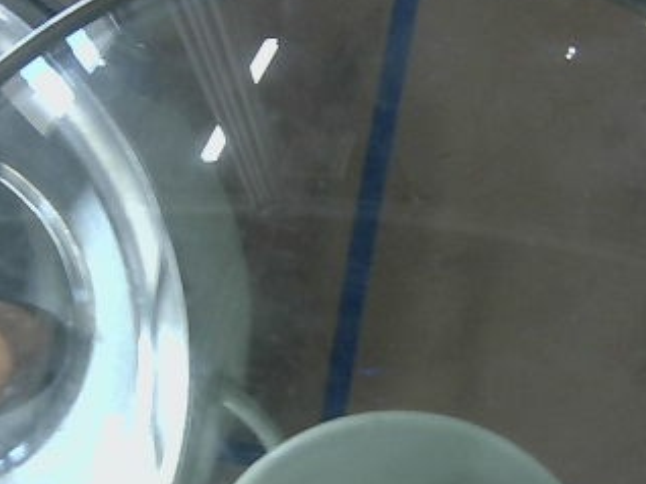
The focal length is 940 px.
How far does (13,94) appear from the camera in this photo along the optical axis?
19.3cm

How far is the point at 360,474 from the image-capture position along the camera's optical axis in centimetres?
14.1

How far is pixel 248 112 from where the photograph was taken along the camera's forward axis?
206mm

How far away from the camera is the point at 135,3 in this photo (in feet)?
0.608

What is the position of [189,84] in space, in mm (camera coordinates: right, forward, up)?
(-28, 197, 33)

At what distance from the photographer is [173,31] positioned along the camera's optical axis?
7.46 inches

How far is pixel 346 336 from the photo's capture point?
0.317 metres

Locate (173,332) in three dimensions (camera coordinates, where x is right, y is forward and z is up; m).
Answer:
(-0.034, 0.216, -0.021)

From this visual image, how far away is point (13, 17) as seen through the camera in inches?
10.07

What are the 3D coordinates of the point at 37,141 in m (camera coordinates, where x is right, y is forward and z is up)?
(-0.060, 0.199, 0.021)

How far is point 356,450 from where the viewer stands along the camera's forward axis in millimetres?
144

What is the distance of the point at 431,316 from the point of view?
0.326 metres
